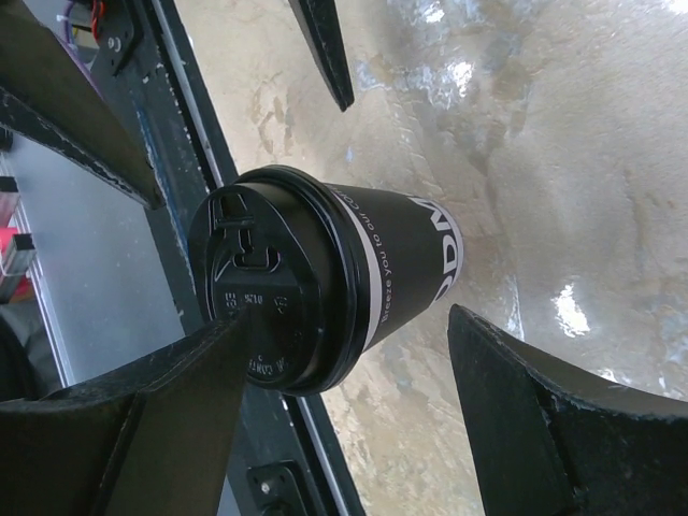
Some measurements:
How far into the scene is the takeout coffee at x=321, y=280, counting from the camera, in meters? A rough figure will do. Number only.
0.13
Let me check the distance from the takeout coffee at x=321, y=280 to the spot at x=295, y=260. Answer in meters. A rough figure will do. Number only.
0.01
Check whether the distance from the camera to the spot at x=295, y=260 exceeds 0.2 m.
No.
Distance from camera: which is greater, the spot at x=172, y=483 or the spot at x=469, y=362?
spot at x=469, y=362
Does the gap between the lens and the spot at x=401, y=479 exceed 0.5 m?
No.
